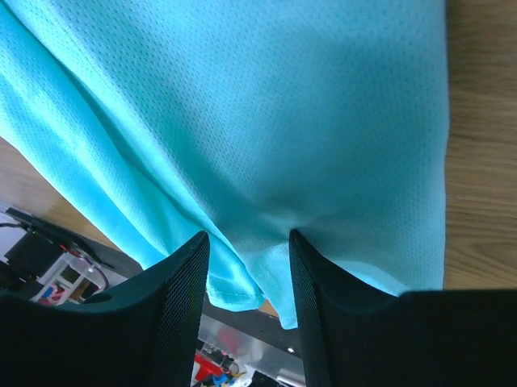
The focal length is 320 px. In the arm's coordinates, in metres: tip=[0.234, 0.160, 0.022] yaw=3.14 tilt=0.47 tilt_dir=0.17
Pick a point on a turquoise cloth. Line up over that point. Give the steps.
Turquoise cloth: at (246, 121)
Where the gripper would land: (250, 232)
Offset right in the image ~ -0.001 m
Offset up in the image ~ 0.064 m
Image right, in the arm's axes = (cos(yaw), sin(yaw)) = (cos(3.14), sin(3.14)) = (-1.000, 0.002)
Image up, in the arm's axes = (-sin(yaw), cos(yaw)) = (-0.002, -1.000)
Move = offset right * image right + offset up * image up = -0.001 * (-1.000, 0.002) + 0.064 * (-0.002, -1.000) = (0.001, -0.064) m
Target = tip + move = (0.234, 0.160) + (0.001, -0.064) = (0.235, 0.096) m
Distance to move = sqrt(0.001**2 + (-0.064)**2) = 0.064 m
Lined up before moving (within 0.02 m)? 0.064 >= 0.02, so no
